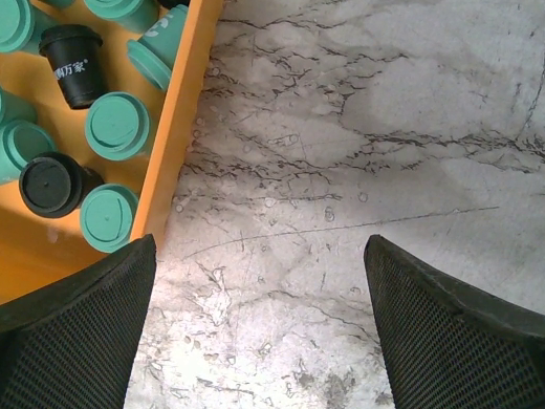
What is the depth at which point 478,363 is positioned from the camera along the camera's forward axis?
70mm

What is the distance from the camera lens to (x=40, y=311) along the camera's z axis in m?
0.08

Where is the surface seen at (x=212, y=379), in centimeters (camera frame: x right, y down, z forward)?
(-3.7, 10.8, 25.5)

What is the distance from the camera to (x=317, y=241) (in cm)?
24.6

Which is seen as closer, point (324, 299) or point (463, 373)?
point (463, 373)

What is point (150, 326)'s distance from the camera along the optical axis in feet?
0.85

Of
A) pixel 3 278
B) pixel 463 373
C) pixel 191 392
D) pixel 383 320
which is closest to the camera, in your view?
pixel 463 373

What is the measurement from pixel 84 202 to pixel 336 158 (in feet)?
0.47

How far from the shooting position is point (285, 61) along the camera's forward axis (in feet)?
0.81

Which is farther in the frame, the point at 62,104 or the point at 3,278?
the point at 62,104

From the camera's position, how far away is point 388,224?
24.1cm

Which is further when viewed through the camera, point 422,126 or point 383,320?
point 422,126

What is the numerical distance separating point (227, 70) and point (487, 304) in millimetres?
209

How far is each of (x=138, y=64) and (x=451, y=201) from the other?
194 millimetres

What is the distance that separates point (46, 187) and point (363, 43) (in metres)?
0.20

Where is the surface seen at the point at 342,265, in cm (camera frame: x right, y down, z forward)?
(4.1, 3.6, 24.5)

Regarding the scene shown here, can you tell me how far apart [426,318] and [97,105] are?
0.638 feet

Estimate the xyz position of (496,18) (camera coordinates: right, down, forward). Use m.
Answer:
(0.128, -0.106, 0.234)

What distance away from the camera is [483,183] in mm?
235

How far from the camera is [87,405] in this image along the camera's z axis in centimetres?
9.3

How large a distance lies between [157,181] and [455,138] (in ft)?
0.55

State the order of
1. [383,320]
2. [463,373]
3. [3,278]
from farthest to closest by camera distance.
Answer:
[3,278], [383,320], [463,373]

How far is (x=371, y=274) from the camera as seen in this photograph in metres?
0.14
